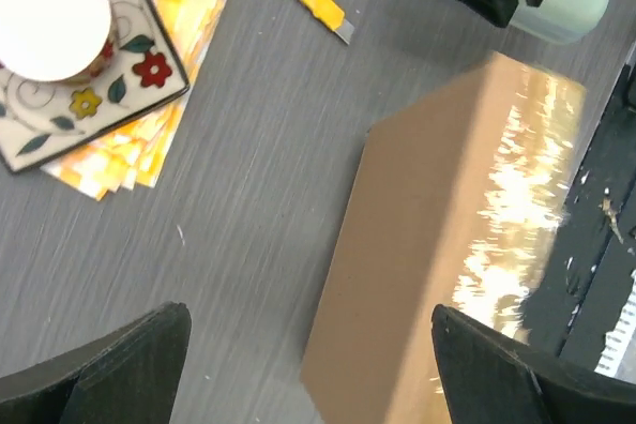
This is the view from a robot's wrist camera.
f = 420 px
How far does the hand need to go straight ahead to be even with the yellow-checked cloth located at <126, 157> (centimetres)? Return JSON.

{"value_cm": 28.7}

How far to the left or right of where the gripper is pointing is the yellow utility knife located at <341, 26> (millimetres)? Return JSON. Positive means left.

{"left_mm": -30}

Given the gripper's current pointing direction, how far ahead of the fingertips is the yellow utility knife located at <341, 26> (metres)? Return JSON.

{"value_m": 0.396}

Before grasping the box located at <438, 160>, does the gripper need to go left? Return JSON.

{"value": false}

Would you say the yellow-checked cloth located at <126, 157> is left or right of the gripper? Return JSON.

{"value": "left"}

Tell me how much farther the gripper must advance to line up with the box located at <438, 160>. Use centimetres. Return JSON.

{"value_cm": 12.2}

